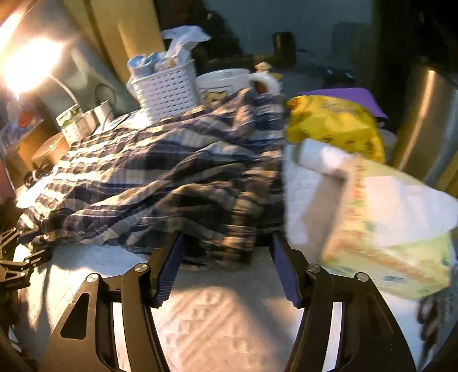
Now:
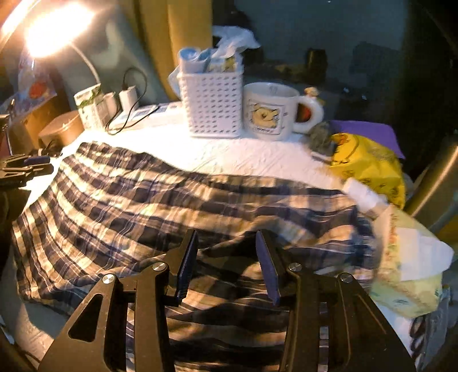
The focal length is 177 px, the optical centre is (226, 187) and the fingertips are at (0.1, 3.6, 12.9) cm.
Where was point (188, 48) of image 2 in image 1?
[136, 56]
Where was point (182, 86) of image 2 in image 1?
[137, 91]
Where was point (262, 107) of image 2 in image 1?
[211, 91]
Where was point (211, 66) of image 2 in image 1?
[156, 66]
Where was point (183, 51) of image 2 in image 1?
[131, 60]
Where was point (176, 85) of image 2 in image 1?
[133, 91]
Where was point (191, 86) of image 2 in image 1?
[144, 88]
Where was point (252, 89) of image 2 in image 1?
[202, 79]
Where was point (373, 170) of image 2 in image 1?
[331, 126]
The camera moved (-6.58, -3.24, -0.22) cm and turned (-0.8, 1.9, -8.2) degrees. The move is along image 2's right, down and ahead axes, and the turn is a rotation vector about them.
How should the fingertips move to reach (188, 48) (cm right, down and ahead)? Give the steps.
Same point in image 1: (136, 56)
Lens distortion: too large to triangulate
Depth by eye ≈ 19.8 cm
Right of the camera ≈ -5.7 cm
Down from the camera ≈ -20.7 cm
Offset = (right, down, depth) - fingertips = (-5.7, -20.7, 19.8) - (0.1, 3.6, 12.9) = (-5.8, -24.3, 6.9) cm
Would the fingertips close on that exact spot? no
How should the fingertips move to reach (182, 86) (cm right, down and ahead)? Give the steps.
Same point in image 1: (137, 91)
Lens distortion: too large to triangulate
Depth by eye ≈ 23.5 cm
Right of the camera ≈ -6.9 cm
Down from the camera ≈ -15.6 cm
Offset = (right, down, depth) - fingertips = (-6.9, -15.6, 23.5) - (0.1, 3.6, 12.9) = (-7.0, -19.2, 10.6) cm
Would the fingertips close on that exact spot? no
